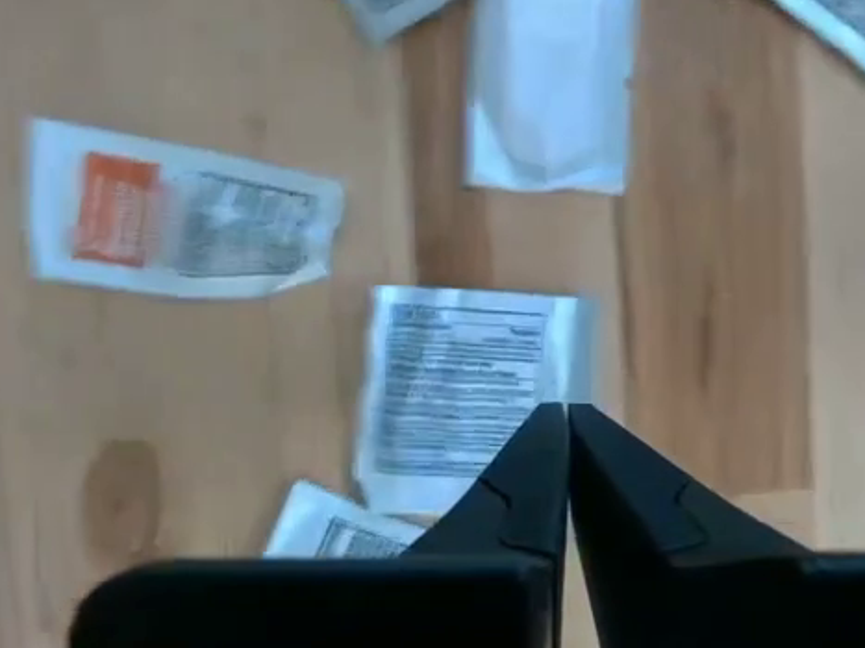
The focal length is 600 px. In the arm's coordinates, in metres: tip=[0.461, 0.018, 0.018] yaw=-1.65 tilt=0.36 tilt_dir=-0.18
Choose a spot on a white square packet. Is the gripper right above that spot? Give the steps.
White square packet: at (465, 389)
Where the gripper would land: (558, 405)
Error right in the image ≈ -0.020 m
Error up in the image ≈ 0.003 m
Image right, in the arm's axes = (cos(yaw), sin(yaw)) = (cos(-1.65), sin(-1.65)) = (-0.079, -0.997)
Image up, in the arm's axes = (-sin(yaw), cos(yaw)) = (0.997, -0.079)
Move = error right × image right + error up × image up = -0.020 × (-0.079, -0.997) + 0.003 × (0.997, -0.079) = (0.005, 0.020) m
New position = tip + move = (0.461, 0.018) + (0.005, 0.020) = (0.466, 0.038) m
Distance to move = √(0.005² + 0.020²) = 0.021 m
Lined up (within 0.02 m)? 0.021 ≥ 0.02, so no
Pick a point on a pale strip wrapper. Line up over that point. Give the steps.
Pale strip wrapper: at (549, 82)
Where the gripper would land: (558, 405)
Error right in the image ≈ -0.003 m
Error up in the image ≈ 0.070 m
Image right, in the arm's axes = (cos(yaw), sin(yaw)) = (cos(-1.65), sin(-1.65)) = (-0.079, -0.997)
Image up, in the arm's axes = (-sin(yaw), cos(yaw)) = (0.997, -0.079)
Move = error right × image right + error up × image up = -0.003 × (-0.079, -0.997) + 0.070 × (0.997, -0.079) = (0.070, -0.003) m
New position = tip + move = (0.461, 0.018) + (0.070, -0.003) = (0.531, 0.015) m
Distance to move = √(0.070² + (-0.003)²) = 0.070 m
Lined up before moving (within 0.02 m)? 0.070 ≥ 0.02, so no
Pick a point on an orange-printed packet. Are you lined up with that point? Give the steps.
Orange-printed packet: at (180, 208)
Where the gripper would land: (558, 405)
Error right in the image ≈ -0.079 m
Error up in the image ≈ 0.042 m
Image right, in the arm's axes = (cos(yaw), sin(yaw)) = (cos(-1.65), sin(-1.65)) = (-0.079, -0.997)
Image up, in the arm's axes = (-sin(yaw), cos(yaw)) = (0.997, -0.079)
Move = error right × image right + error up × image up = -0.079 × (-0.079, -0.997) + 0.042 × (0.997, -0.079) = (0.048, 0.075) m
New position = tip + move = (0.461, 0.018) + (0.048, 0.075) = (0.509, 0.093) m
Distance to move = √(0.048² + 0.075²) = 0.089 m
Lined up (within 0.02 m)? 0.089 ≥ 0.02, so no
